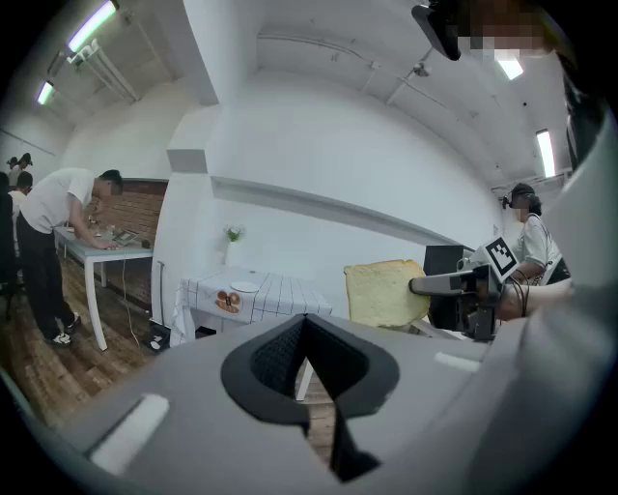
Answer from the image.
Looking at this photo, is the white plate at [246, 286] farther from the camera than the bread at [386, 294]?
Yes.
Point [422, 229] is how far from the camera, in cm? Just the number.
141.2
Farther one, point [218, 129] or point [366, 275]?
point [218, 129]
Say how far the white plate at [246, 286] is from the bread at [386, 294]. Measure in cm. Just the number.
71.4
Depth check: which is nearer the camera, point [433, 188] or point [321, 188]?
point [321, 188]
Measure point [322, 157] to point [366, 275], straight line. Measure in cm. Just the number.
127.7
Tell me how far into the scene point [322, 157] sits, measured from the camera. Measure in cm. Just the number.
118.3
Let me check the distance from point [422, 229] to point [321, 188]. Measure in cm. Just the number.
125.7
